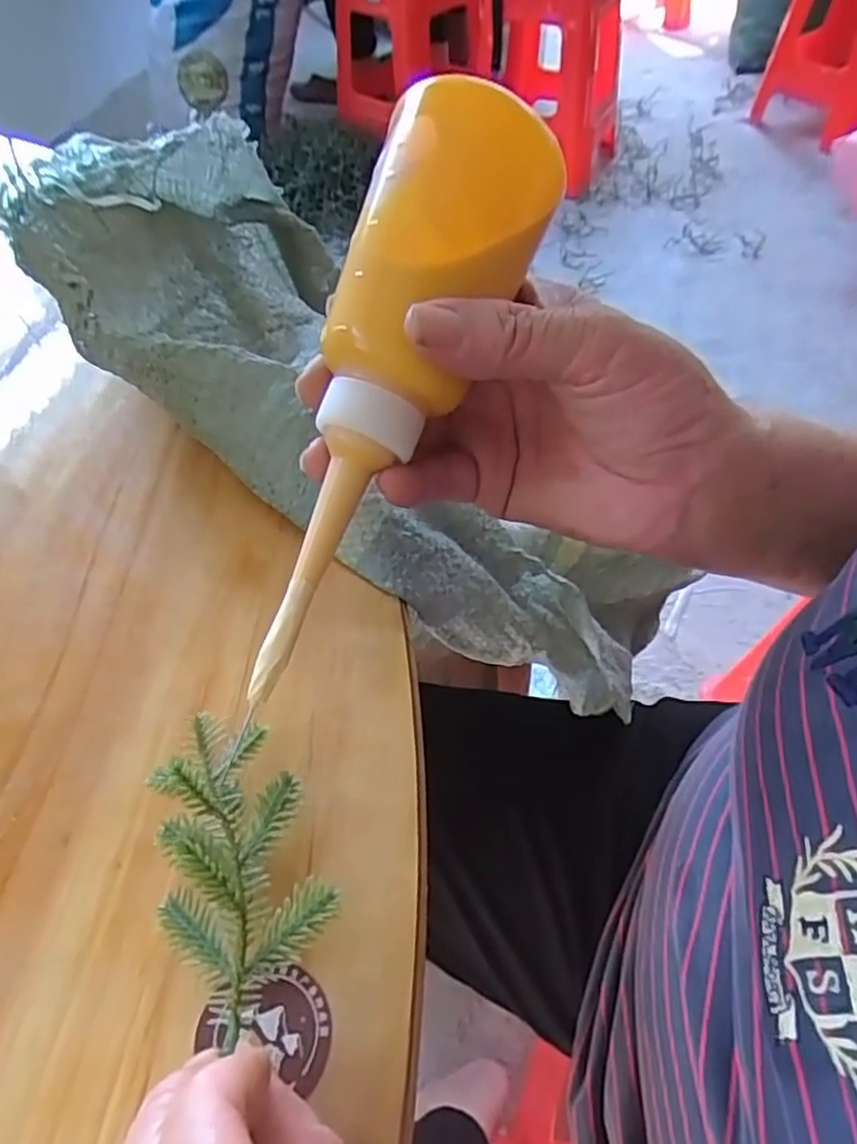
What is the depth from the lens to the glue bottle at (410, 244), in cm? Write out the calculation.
Edge pixels: (469, 74), (252, 712)
Actual size parallel to the image plane ≈ 19.7 cm
Apparent size = √((469 − 252)² + (712 − 74)²) = 674 px
Focal length ≈ 690 px
Distance = focal length × actual size / apparent size = 690 × 19.7 / 674 = 20.2 cm
